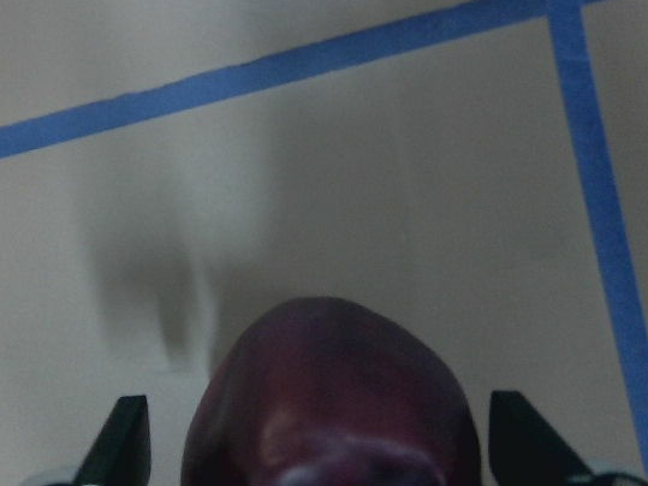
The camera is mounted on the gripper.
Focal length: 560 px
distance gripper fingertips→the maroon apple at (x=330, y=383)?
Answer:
0.9 in
